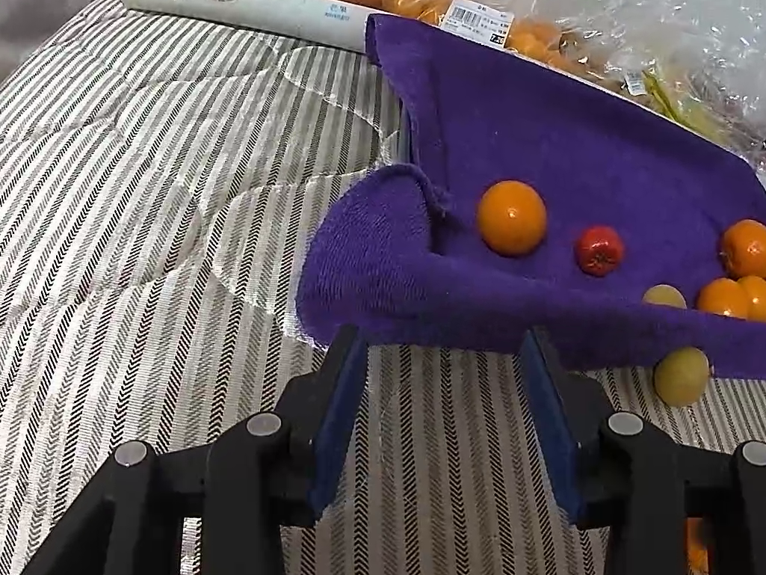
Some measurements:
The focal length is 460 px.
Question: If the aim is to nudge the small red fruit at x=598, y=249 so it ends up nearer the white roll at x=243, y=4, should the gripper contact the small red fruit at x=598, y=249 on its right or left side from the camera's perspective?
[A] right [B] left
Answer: A

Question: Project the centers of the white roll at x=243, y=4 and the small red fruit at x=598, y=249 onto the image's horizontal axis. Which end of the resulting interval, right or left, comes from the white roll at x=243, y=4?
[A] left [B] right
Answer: A

